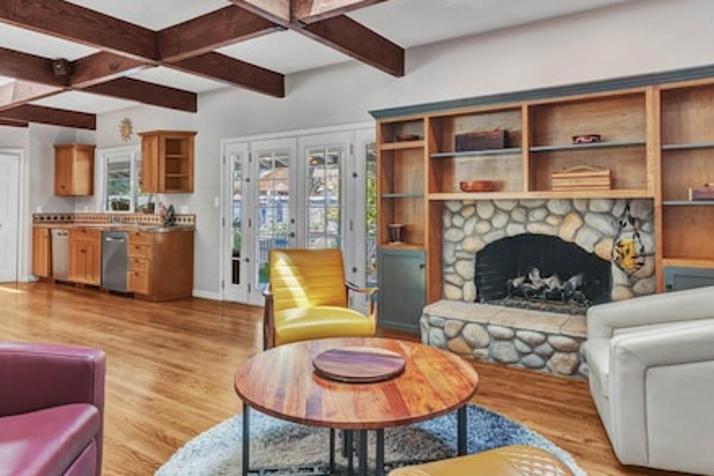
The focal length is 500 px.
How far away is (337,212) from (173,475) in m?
3.47

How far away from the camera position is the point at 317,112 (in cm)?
540

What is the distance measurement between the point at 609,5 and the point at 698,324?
257 cm

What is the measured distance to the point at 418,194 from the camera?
4528 mm

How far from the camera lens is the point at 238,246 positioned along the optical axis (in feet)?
20.4

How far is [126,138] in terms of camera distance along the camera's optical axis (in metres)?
7.43

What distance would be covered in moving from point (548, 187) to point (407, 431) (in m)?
2.36

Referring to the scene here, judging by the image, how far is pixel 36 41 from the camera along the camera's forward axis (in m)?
4.42

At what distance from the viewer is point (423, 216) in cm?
465

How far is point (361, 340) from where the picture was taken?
8.70ft

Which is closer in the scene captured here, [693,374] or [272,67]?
[693,374]

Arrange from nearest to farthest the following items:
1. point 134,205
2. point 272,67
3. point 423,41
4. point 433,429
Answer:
point 433,429
point 423,41
point 272,67
point 134,205

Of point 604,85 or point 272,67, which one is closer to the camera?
point 604,85

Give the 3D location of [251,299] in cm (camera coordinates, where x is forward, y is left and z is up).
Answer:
(612, 128, -74)

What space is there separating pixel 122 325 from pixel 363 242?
99.6 inches

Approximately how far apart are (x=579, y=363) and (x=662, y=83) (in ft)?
6.47

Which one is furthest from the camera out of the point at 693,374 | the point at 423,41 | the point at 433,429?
the point at 423,41

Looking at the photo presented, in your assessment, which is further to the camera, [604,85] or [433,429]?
[604,85]

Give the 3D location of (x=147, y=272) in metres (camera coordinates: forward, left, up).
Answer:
(6.31, 2.62, -0.41)

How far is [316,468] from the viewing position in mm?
2247

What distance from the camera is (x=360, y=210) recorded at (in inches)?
205

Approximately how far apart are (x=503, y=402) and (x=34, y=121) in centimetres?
741

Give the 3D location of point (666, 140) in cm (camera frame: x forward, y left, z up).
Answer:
(355, -220, 70)
